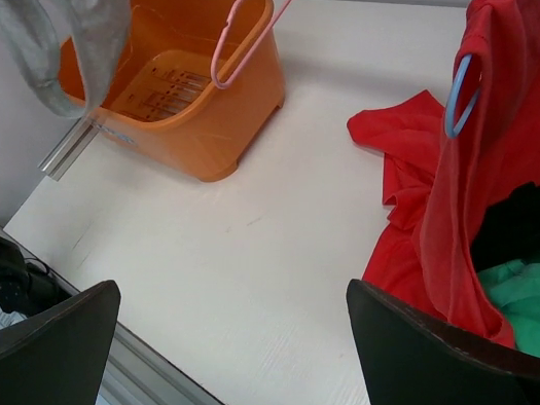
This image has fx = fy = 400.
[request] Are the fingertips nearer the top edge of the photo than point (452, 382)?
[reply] Yes
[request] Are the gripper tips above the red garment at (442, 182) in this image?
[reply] No
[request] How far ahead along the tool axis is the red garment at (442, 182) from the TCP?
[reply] Around 0.115 meters
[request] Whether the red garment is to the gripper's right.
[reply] Yes
